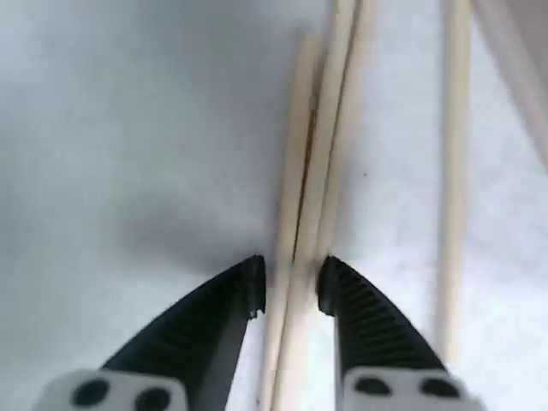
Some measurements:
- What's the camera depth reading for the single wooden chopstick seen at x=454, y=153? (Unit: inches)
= 6
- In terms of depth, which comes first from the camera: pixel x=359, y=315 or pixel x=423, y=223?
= pixel x=359, y=315
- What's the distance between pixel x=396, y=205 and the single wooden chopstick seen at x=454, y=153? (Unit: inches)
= 1
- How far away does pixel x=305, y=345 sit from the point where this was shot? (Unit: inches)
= 6
